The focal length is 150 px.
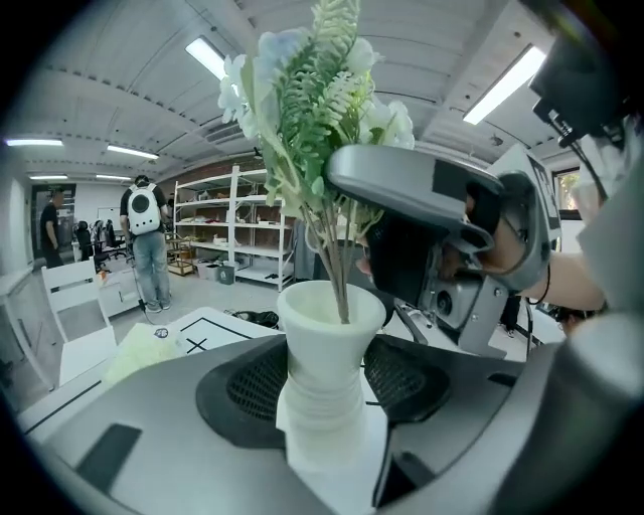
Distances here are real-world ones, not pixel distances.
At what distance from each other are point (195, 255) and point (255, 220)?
75.72 inches

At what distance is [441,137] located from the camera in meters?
1.724

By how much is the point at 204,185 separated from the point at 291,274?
2576mm

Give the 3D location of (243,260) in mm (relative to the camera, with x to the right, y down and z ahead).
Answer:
(-1628, 34, 2834)

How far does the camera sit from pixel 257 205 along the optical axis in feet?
8.696

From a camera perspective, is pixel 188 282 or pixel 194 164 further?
pixel 194 164

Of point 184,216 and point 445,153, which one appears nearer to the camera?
point 445,153

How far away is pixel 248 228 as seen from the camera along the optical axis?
274.0 centimetres

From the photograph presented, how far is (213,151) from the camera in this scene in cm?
265.5

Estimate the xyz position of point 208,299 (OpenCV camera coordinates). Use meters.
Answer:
(-1.573, 0.559, 1.745)

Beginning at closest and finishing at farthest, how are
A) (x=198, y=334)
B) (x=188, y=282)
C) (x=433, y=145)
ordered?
(x=198, y=334)
(x=433, y=145)
(x=188, y=282)

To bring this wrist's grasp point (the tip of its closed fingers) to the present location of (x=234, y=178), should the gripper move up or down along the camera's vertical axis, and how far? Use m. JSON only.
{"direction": "up", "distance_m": 1.321}

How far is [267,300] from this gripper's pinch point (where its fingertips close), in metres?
2.113

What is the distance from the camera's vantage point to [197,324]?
294mm

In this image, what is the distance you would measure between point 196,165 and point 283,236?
346.0 centimetres

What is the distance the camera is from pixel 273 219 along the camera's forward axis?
8.748 feet

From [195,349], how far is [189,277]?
3029 millimetres

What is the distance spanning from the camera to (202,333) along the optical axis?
0.269 m

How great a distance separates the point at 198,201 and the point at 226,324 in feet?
10.340

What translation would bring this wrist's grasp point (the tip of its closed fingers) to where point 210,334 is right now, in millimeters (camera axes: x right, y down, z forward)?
(-261, 117, 162)

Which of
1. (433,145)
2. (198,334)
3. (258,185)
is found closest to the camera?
(198,334)

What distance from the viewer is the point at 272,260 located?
9.216 ft

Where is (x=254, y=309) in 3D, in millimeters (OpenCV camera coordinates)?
(-871, 635, 1737)

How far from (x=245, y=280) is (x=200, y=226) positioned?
185.1 cm

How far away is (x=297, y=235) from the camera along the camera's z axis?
7.170ft

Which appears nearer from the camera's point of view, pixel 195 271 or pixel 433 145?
pixel 433 145

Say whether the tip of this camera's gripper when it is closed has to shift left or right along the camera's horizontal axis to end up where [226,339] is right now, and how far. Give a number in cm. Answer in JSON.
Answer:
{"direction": "left", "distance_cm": 21.7}
